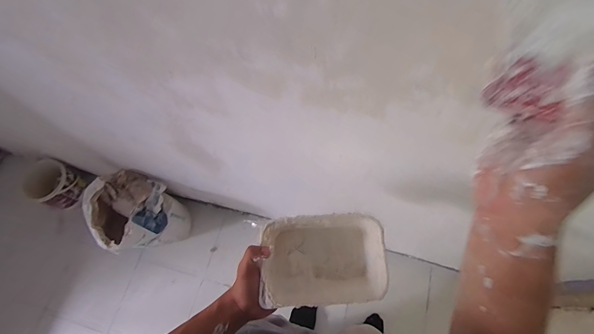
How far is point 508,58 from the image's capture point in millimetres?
236

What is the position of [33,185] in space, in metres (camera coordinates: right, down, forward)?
(-1.170, 0.083, 1.462)

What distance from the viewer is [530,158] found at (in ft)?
0.730

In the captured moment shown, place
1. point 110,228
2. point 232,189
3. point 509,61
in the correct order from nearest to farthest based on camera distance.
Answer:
point 509,61 < point 232,189 < point 110,228

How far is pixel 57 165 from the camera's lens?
1.432 metres

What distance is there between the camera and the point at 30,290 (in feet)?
4.991

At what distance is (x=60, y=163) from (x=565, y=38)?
1.719m

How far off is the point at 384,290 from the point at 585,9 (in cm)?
38.3

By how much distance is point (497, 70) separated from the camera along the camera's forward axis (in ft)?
0.790

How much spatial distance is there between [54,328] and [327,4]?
169.0 centimetres

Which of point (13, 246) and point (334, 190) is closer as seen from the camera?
point (334, 190)

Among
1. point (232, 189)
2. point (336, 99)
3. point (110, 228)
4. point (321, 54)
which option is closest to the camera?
point (321, 54)

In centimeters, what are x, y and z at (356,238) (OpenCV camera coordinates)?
(9.6, 11.6, 53.2)

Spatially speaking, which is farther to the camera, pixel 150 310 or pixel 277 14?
pixel 150 310

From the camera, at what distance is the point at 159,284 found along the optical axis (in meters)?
1.379

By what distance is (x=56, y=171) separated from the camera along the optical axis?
142.4 cm

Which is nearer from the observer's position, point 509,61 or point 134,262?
point 509,61

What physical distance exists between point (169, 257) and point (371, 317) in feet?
2.818

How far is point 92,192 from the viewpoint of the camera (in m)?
1.091

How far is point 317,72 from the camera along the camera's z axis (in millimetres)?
411

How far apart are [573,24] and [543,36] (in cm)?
1.7

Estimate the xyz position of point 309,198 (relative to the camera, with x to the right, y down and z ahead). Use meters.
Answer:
(0.034, 0.086, 0.893)

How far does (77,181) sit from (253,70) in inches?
52.66
